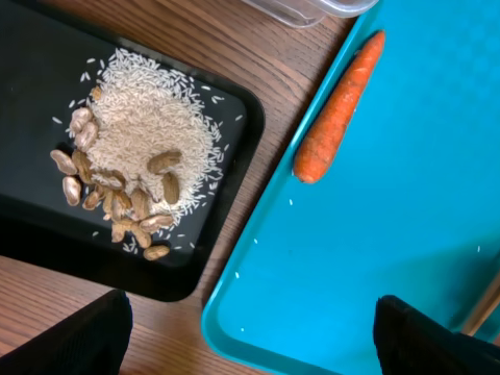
1. side-to-side offset of the orange carrot near x=321, y=144 from fingertips
1. left: 53 millimeters
2. right: 53 millimeters
2.
2. What's the distance from the claw tips to the teal plastic serving tray near x=459, y=165?
1. 194 millimeters
2. 130 millimeters
3. 288 millimeters
3.
3. find the forward offset of the black tray near x=4, y=56 from the fingertips along the gripper's axis
1. 76 millimeters
2. 121 millimeters
3. 193 millimeters
4. 47 millimeters
3.
4. how far to strafe and how far to raise or lower to aim at the black tray near x=4, y=56
1. left: 184 millimeters, then down: 51 millimeters
2. right: 184 millimeters, then down: 51 millimeters
3. left: 184 millimeters, then up: 51 millimeters
4. right: 184 millimeters, then up: 51 millimeters
3.
5. Along the approach direction, how far is the orange carrot near x=321, y=144 past the fingertips?
1. 327 millimeters
2. 184 millimeters
3. 58 millimeters
4. 104 millimeters
2.
